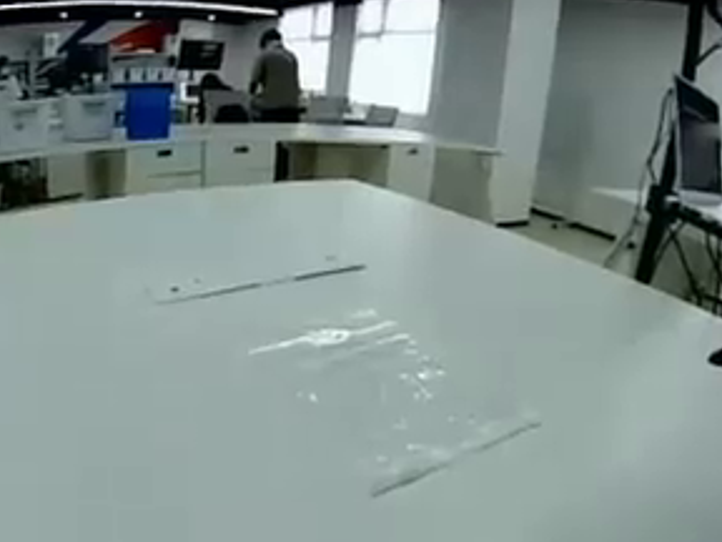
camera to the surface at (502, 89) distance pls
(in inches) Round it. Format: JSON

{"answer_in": 160}

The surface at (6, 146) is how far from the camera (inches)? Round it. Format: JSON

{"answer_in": 73}

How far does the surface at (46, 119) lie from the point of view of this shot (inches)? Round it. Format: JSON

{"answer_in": 75}

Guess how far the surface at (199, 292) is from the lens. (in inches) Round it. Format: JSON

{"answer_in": 24}

